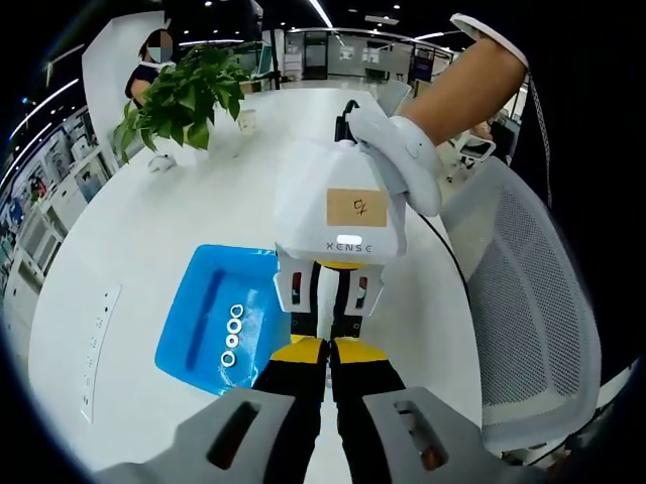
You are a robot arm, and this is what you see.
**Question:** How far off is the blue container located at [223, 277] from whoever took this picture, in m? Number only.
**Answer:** 0.268

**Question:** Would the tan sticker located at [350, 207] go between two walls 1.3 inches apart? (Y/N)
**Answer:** Y.

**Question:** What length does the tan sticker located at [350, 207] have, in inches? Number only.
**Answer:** 1.0

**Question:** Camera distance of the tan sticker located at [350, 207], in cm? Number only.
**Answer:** 8.7

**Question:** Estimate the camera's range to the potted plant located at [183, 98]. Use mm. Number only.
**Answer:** 282

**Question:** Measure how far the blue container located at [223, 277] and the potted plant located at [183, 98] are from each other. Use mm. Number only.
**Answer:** 375

